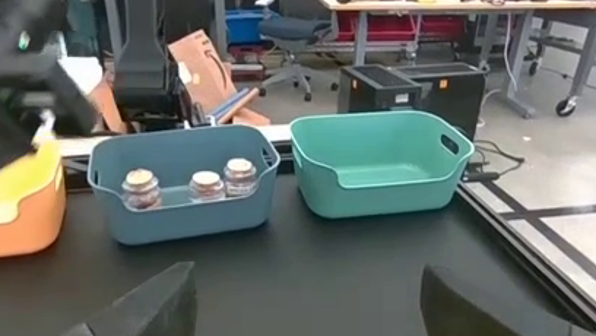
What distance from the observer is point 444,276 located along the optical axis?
0.097m

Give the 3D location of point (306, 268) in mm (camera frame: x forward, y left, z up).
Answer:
(475, -7, -102)

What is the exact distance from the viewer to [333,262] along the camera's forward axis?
487mm

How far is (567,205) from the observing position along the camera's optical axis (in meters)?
2.395

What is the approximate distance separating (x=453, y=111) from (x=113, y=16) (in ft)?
6.229

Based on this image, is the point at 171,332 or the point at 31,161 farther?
the point at 31,161

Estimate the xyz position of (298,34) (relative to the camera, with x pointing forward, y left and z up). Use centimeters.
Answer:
(361.0, 0.3, 99.0)

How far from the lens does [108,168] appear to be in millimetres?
551

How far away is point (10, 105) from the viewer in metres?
0.259

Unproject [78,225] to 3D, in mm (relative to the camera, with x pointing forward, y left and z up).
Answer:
(532, 257, -67)

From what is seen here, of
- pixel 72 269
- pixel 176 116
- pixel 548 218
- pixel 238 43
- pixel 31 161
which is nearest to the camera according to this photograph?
pixel 72 269

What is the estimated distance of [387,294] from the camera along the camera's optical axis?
1.460 feet

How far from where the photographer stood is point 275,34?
11.836ft

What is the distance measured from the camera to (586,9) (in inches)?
134.88

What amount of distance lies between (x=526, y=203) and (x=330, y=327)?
2.284m

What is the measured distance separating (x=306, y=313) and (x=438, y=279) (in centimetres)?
33.7

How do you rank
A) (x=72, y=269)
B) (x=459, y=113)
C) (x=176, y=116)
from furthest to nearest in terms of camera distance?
(x=459, y=113), (x=176, y=116), (x=72, y=269)

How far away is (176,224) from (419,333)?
263mm

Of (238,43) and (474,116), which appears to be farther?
(238,43)

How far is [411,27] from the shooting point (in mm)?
4426

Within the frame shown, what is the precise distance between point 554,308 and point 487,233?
120mm

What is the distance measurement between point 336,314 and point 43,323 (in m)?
0.260

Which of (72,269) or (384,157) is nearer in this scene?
(72,269)
